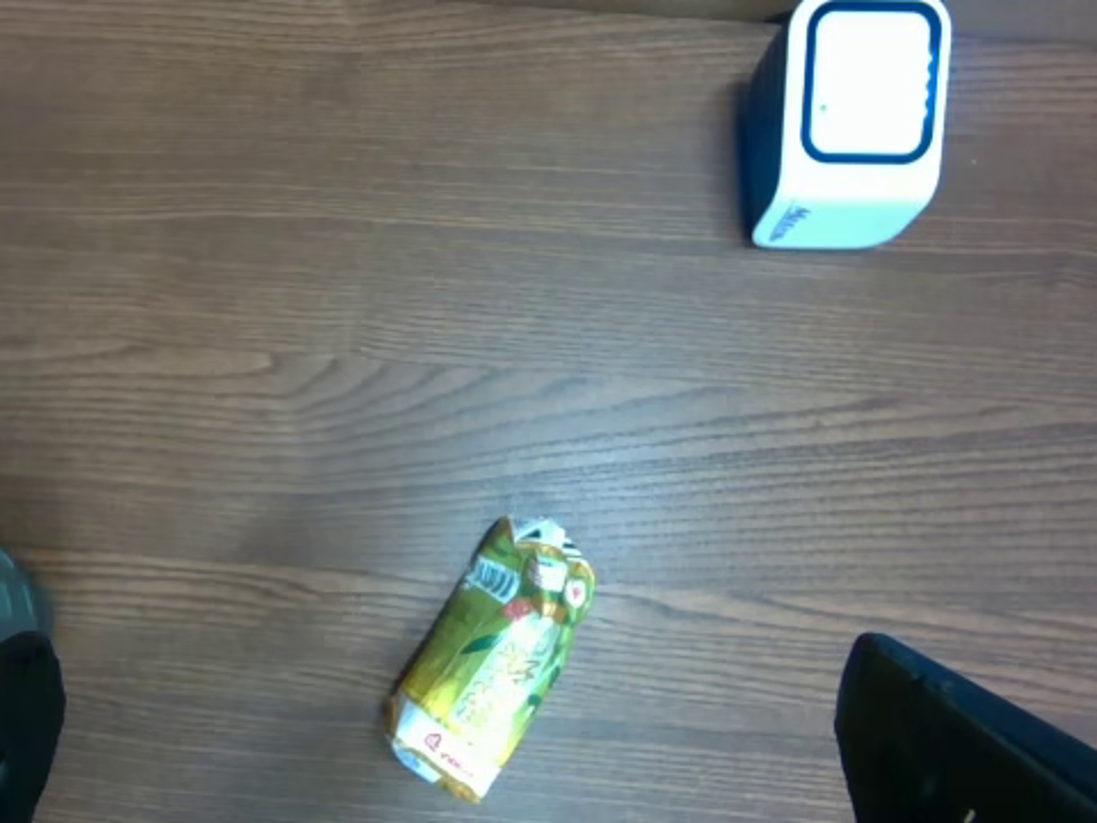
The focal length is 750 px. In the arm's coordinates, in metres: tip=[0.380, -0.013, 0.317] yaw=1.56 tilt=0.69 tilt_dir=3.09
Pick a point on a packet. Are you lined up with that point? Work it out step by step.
Packet: at (487, 664)
Going straight down, the gripper lands at: (416, 611)
Gap right in the image ≈ 0.035 m
Gap up in the image ≈ -0.024 m
Image right, in the arm's axes = (cos(yaw), sin(yaw)) = (cos(1.56), sin(1.56)) = (0.011, 1.000)
Image up, in the arm's axes = (-sin(yaw), cos(yaw)) = (-1.000, 0.011)
Move = gap right × image right + gap up × image up = 0.035 × (0.011, 1.000) + (-0.024) × (-1.000, 0.011) = (0.024, 0.035) m
Target = tip + move = (0.380, -0.013) + (0.024, 0.035) = (0.404, 0.022) m
Length of the move = √(0.024² + 0.035²) = 0.042 m
Lined up (within 0.02 m)? 0.042 ≥ 0.02, so no
